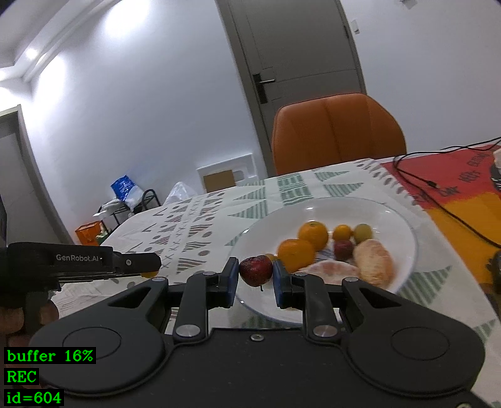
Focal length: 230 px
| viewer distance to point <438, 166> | 392 mm |
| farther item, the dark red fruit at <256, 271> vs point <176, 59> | point <176, 59> |
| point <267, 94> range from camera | 1545 mm |
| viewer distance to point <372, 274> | 188 mm |
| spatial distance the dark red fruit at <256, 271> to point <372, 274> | 127 mm |
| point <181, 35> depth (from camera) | 1357 mm |
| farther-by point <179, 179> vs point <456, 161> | 1492 mm |
